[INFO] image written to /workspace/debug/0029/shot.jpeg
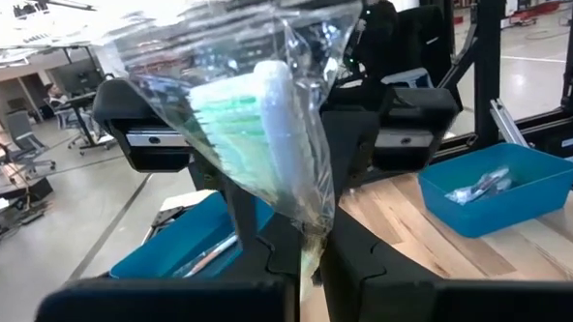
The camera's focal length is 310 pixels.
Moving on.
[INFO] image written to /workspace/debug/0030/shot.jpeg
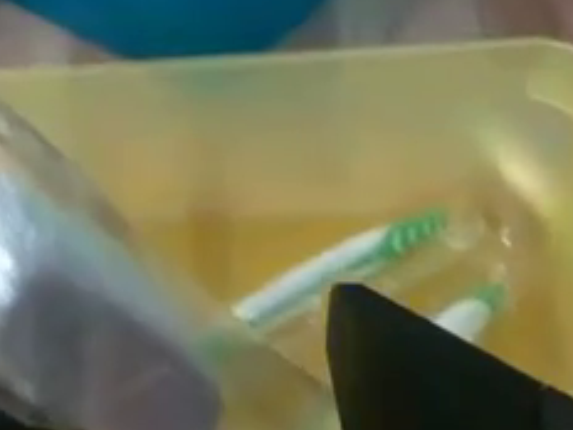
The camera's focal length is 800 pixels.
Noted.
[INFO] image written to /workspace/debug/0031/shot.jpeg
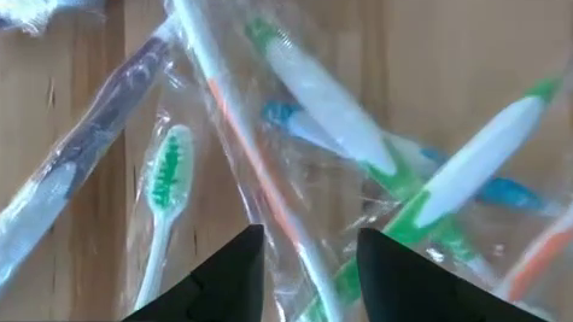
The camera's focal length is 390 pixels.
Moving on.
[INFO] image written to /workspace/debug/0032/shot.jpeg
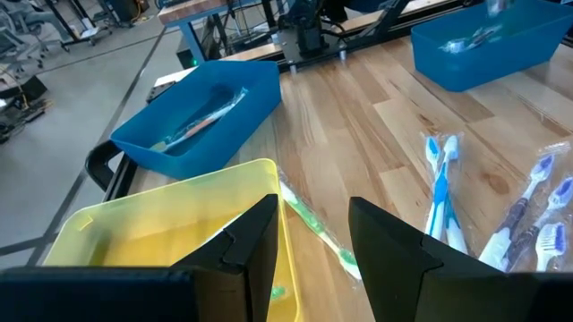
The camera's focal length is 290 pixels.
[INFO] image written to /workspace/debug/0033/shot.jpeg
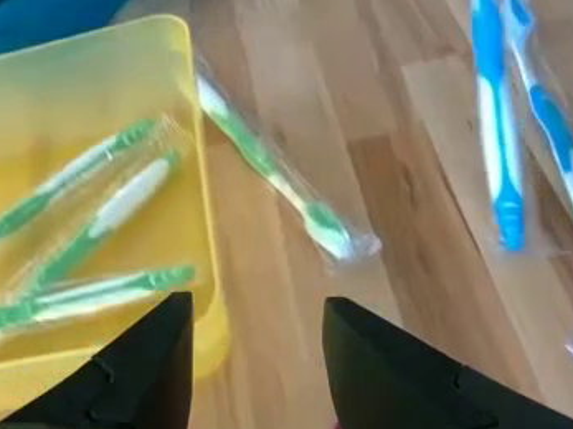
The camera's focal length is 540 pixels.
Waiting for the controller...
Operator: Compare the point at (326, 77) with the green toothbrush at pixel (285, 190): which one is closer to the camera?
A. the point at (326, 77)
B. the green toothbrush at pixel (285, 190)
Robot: B. the green toothbrush at pixel (285, 190)
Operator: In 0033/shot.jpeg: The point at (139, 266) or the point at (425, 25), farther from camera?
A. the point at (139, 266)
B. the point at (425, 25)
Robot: B. the point at (425, 25)
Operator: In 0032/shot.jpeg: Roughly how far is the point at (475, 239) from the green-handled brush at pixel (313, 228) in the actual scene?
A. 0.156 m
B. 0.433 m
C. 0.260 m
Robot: A. 0.156 m
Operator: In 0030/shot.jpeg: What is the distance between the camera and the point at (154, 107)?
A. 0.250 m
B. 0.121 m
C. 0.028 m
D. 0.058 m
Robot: A. 0.250 m
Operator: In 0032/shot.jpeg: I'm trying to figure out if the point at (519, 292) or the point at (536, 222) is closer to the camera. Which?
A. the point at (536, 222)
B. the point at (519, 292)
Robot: B. the point at (519, 292)
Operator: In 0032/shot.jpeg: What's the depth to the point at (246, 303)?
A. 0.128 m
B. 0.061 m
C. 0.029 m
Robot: B. 0.061 m
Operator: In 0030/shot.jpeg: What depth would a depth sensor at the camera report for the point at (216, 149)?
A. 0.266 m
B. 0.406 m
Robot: A. 0.266 m
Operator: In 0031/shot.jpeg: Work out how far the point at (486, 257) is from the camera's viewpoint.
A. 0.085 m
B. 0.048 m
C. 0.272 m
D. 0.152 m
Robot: D. 0.152 m
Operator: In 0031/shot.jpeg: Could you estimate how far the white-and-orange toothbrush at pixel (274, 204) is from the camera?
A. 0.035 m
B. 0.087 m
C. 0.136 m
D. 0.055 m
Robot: C. 0.136 m
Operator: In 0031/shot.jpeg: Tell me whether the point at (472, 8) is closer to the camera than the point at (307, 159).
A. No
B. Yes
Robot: A. No
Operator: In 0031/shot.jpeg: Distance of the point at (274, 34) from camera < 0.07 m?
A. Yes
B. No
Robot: B. No
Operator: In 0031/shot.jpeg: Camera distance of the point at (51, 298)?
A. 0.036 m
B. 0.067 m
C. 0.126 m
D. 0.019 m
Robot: C. 0.126 m
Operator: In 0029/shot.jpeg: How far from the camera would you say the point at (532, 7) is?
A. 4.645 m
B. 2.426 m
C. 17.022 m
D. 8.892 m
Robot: A. 4.645 m
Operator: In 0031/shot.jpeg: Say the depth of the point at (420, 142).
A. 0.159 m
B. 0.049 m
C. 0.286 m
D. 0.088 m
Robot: A. 0.159 m
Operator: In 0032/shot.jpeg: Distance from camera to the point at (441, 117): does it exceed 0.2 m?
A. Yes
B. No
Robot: A. Yes
